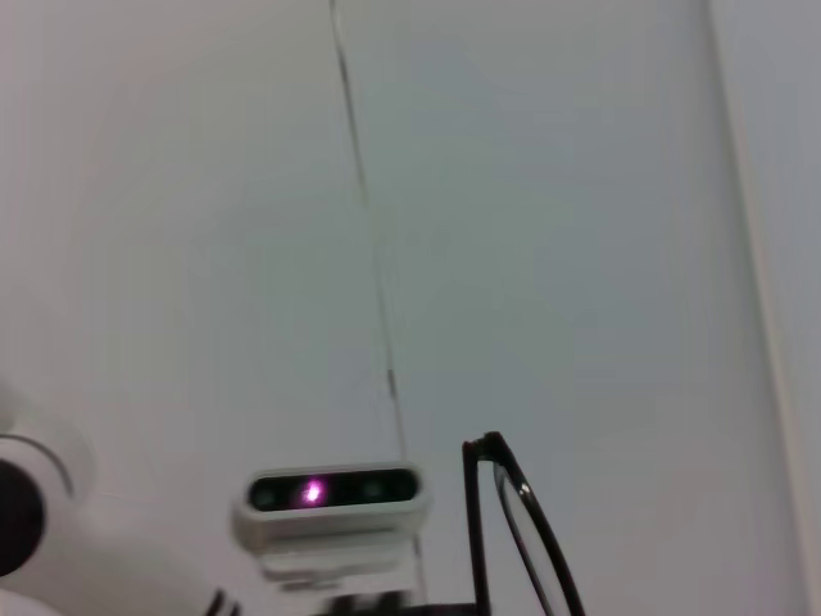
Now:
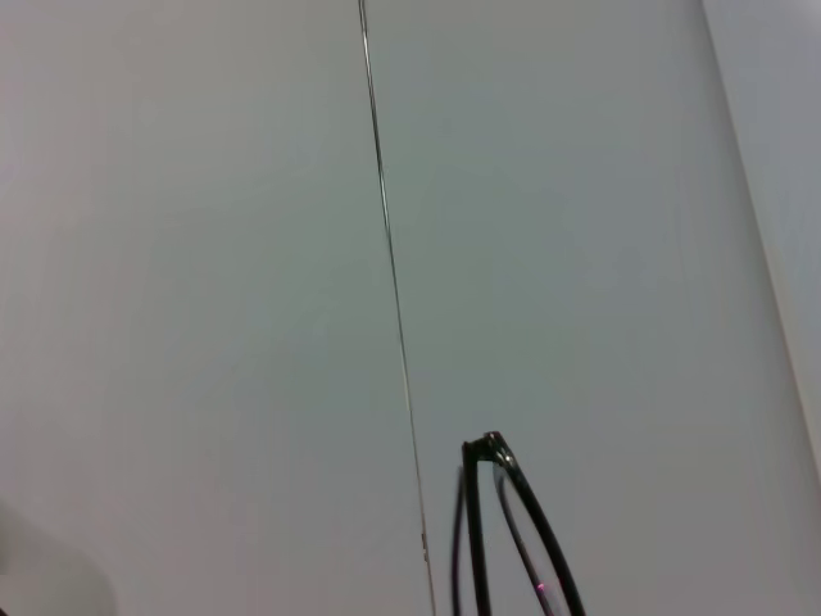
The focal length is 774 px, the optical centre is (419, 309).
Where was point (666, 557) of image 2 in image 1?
[604, 387]
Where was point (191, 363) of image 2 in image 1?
[149, 226]
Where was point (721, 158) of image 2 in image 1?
[670, 0]
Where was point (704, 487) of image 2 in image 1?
[641, 324]
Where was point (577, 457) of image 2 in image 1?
[525, 302]
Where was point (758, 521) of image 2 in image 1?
[689, 352]
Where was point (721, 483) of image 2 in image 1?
[656, 320]
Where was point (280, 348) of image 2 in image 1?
[236, 208]
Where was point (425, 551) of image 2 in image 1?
[386, 392]
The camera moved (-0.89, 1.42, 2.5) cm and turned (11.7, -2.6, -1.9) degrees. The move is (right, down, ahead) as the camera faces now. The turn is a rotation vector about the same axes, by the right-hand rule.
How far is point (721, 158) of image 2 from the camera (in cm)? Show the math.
Same point in image 1: (670, 0)
Lens distortion: small
Corrected for the turn = (670, 0) rotated by (-11.7, 2.6, 1.9) degrees = (701, 177)
Shift in x = 701 - 721 = -20 px
Pixels from centre = 701 - 419 = 282 px
Depth = (focal length * move right - pixels from centre * move ahead) / shift = (774 * (-0.89) - 282 * 2.5) / (-20) = (-688.86 - 705) / (-20) = -1393.86 / (-20) = 69.7 cm
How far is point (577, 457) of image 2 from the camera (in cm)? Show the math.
Same point in image 1: (525, 302)
Lens distortion: small
Corrected for the turn = (525, 302) rotated by (-11.7, 2.6, 1.9) degrees = (561, 467)
Shift in x = 561 - 577 = -16 px
Pixels from centre = 561 - 419 = 142 px
Depth = (focal length * move right - pixels from centre * move ahead) / shift = (774 * (-0.89) - 142 * 2.5) / (-16) = (-688.86 - 355) / (-16) = -1043.86 / (-16) = 65.2 cm
